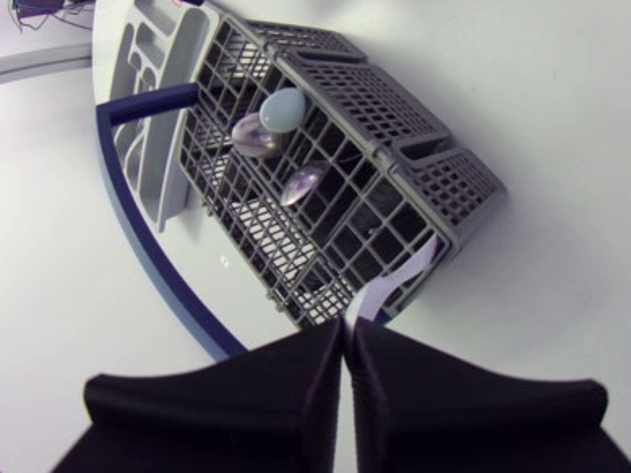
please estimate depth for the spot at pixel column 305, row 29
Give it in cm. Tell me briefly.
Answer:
26 centimeters from the camera.
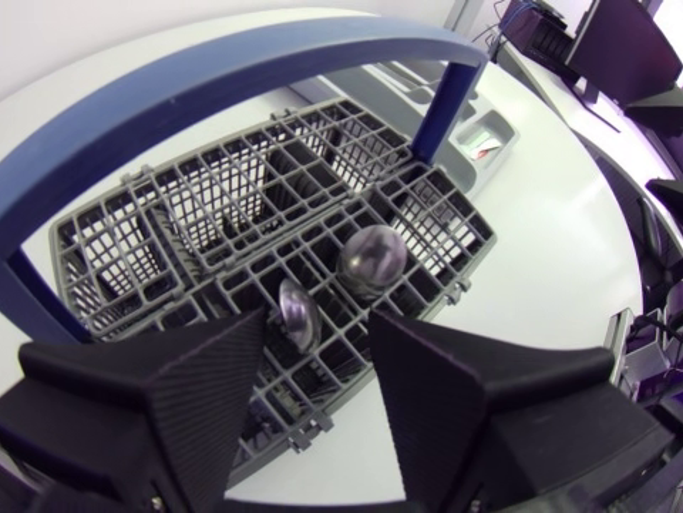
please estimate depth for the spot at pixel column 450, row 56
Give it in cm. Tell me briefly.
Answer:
10 centimeters from the camera.
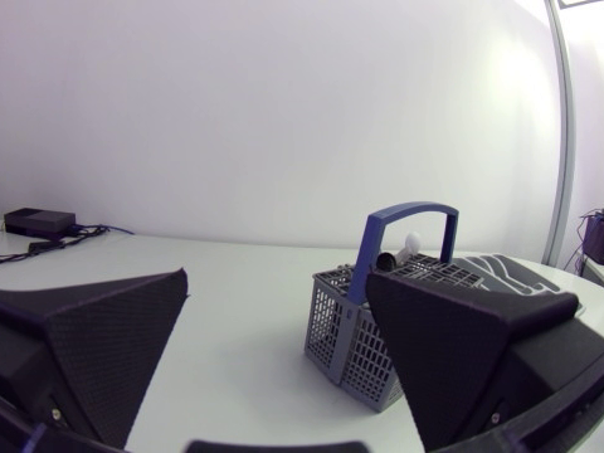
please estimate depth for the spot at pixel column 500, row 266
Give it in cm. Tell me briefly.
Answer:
64 centimeters from the camera.
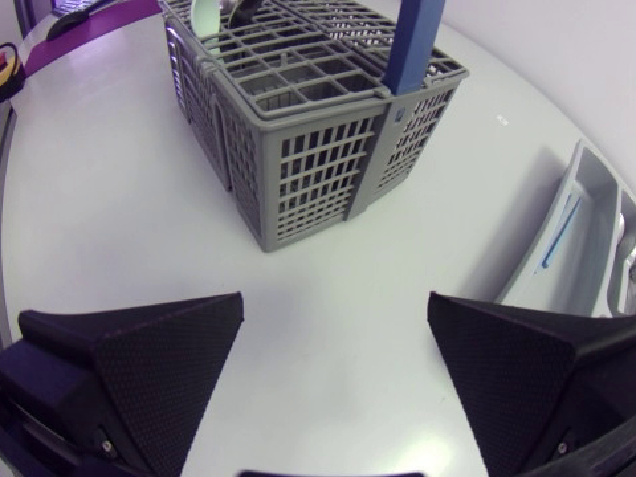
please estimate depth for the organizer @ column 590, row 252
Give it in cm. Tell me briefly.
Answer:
23 centimeters from the camera.
